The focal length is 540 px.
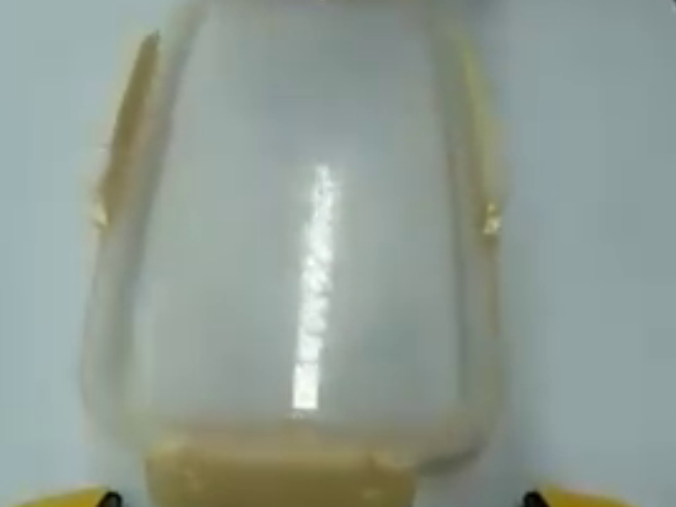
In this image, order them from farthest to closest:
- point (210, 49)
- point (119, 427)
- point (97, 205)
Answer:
point (210, 49) → point (97, 205) → point (119, 427)

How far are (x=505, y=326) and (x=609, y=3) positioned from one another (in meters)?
0.173

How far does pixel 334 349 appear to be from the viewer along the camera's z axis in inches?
5.49

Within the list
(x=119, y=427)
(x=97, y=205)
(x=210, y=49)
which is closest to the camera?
(x=119, y=427)

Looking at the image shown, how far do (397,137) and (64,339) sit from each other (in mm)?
120

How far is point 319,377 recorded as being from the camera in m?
0.136

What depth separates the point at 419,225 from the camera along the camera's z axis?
0.156 meters

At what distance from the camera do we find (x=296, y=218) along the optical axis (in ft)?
0.511

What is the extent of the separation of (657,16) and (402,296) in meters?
0.197

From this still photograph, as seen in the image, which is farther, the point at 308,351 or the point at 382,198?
the point at 382,198

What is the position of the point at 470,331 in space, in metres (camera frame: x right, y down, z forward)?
(0.036, 0.021, 0.142)

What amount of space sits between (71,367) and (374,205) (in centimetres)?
10.0

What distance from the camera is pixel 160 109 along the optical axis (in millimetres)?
173

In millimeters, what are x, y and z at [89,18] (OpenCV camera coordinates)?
(-107, -100, 196)

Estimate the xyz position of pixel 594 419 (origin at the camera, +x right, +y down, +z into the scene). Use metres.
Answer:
(0.071, 0.046, 0.131)

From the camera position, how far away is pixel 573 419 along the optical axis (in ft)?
0.432

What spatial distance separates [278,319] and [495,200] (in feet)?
0.245

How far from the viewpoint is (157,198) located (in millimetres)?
158

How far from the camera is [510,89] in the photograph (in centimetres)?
18.0

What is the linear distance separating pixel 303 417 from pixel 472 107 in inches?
4.56

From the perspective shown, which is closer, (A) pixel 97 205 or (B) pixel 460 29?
(A) pixel 97 205

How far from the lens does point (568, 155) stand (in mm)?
169

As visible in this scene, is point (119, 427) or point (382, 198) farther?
point (382, 198)
